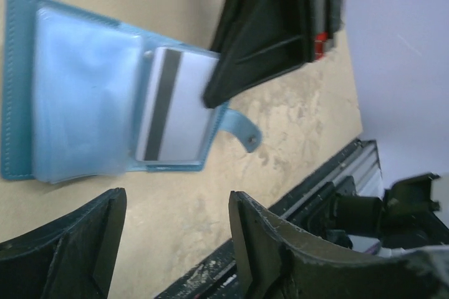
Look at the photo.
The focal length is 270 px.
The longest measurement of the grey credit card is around 9.1 cm.
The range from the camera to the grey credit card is 21.1 cm.
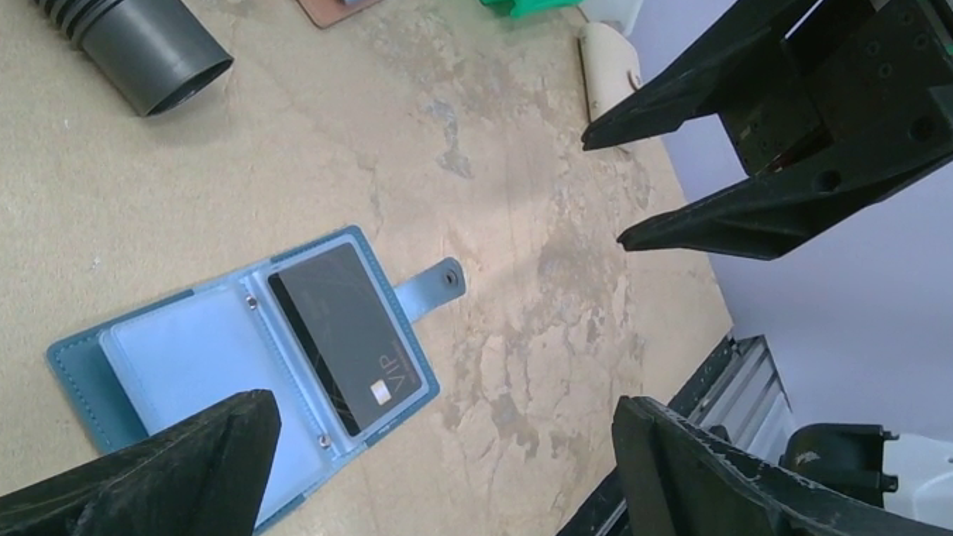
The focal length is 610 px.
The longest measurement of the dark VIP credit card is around 8.5 cm.
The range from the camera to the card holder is 28.2 cm.
